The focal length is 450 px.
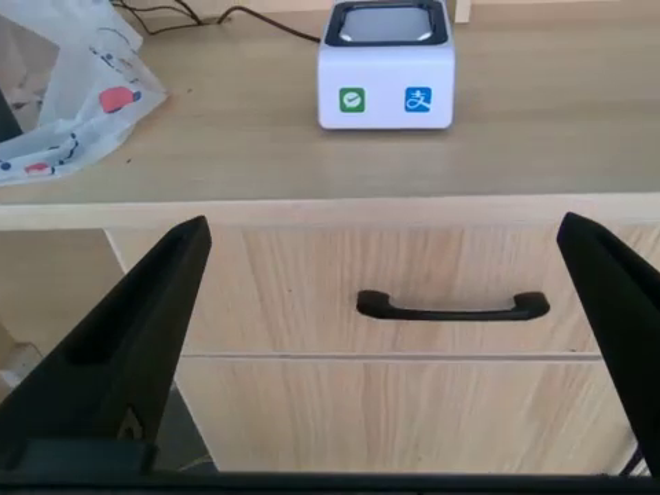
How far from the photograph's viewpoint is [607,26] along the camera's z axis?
1.715 feet

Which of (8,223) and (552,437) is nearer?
(8,223)

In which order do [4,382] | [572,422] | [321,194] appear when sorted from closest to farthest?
[321,194]
[572,422]
[4,382]

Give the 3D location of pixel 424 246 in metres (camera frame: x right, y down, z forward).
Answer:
(0.061, 0.000, 0.290)

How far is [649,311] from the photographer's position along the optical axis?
8.4cm

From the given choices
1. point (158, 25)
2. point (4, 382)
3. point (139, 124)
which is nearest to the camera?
point (139, 124)

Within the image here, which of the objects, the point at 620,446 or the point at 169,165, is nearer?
the point at 169,165

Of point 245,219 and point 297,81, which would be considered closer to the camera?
point 245,219

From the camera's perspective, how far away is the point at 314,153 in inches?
12.42

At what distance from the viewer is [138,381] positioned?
0.265 feet

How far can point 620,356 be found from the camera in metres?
0.09

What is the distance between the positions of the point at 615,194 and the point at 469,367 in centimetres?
18.9

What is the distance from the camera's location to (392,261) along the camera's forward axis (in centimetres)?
30.0

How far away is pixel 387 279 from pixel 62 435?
25.8 centimetres

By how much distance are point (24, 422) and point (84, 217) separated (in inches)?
9.64

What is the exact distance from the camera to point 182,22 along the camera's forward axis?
1.930 ft

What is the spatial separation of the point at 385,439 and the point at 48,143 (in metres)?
0.40

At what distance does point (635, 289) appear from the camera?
90mm

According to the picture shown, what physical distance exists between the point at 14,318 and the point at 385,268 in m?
1.09

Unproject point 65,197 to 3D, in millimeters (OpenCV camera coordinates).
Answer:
(-163, -31, 287)

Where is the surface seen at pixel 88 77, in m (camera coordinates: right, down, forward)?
(-0.171, -0.121, 0.331)

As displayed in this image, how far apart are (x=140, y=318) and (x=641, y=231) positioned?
0.30 metres

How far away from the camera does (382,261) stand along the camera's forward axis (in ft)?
0.98
